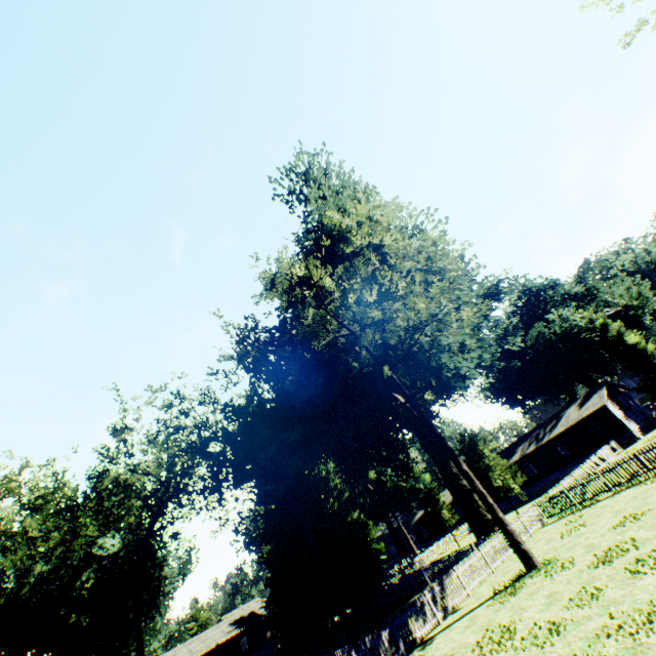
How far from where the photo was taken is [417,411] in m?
18.6

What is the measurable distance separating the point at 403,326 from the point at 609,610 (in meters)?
11.6

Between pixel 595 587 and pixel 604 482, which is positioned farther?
pixel 604 482

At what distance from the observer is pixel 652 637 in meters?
6.52

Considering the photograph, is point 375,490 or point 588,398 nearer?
point 588,398

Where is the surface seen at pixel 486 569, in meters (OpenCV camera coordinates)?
(8.77, 13.37, 18.17)

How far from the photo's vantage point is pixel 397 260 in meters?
18.7

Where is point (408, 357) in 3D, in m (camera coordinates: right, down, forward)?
(6.12, 2.22, 24.94)

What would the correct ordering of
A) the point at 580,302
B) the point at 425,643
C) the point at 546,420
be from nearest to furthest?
1. the point at 425,643
2. the point at 546,420
3. the point at 580,302

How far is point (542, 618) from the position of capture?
9891 mm

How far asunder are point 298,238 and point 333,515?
27037mm

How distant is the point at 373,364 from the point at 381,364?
8.83ft

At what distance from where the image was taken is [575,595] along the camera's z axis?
33.1 feet

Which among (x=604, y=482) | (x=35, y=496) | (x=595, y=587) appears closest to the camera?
(x=595, y=587)

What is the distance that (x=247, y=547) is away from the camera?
258 feet

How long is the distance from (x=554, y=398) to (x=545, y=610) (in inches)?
2134

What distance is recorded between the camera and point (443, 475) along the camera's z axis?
31.6 meters

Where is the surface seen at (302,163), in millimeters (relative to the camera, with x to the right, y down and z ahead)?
(-2462, -16128, 32156)

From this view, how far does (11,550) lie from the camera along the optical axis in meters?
27.8

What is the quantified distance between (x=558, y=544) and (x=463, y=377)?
14370mm

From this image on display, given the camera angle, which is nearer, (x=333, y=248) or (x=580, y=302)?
(x=333, y=248)

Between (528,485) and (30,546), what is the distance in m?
55.5

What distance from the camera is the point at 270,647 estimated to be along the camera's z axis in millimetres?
46531
